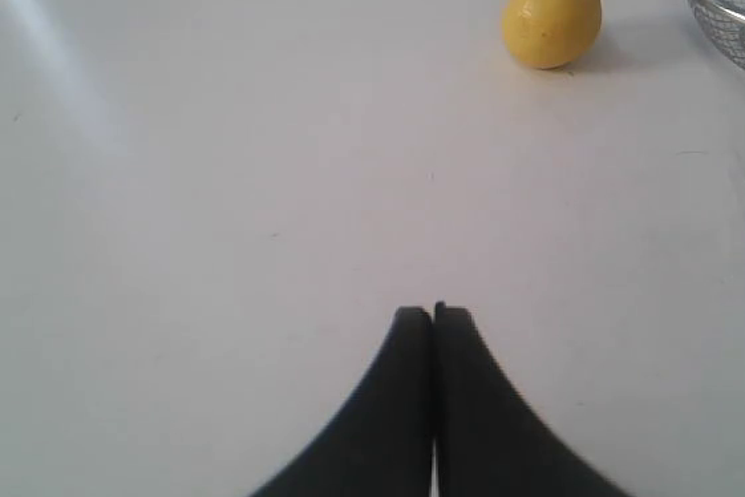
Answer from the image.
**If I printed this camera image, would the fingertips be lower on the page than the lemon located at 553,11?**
yes

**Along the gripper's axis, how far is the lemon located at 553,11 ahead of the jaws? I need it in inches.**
11.1 inches

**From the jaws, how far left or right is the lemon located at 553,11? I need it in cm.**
7.2 centimeters to the right

